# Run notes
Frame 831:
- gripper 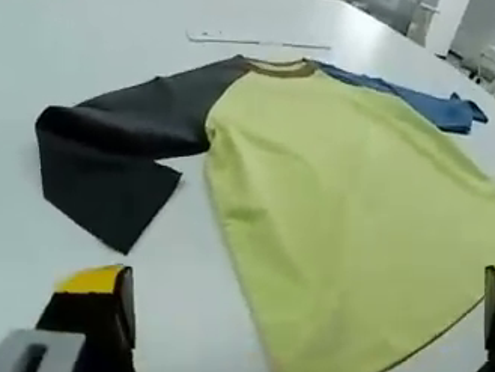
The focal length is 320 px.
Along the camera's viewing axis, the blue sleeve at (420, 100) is 47.2 centimeters out.
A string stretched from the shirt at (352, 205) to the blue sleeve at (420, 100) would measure 33.1 centimeters.
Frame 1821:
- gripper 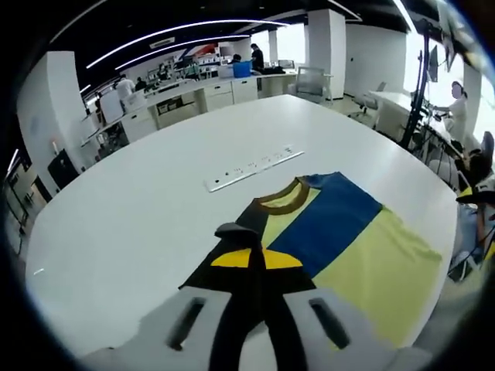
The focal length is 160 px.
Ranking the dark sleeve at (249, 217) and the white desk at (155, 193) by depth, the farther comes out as the white desk.
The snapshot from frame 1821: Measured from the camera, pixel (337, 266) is 22.1 centimeters away.
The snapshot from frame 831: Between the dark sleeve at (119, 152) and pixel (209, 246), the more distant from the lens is the dark sleeve at (119, 152).
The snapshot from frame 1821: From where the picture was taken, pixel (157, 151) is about 57.0 centimeters away.
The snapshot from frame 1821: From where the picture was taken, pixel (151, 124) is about 164.2 centimeters away.
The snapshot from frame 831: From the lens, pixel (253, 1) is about 78.4 centimeters away.
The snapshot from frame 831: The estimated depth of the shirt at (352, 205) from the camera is 26.7 centimeters.
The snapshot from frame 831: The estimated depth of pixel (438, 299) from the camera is 20.5 centimeters.
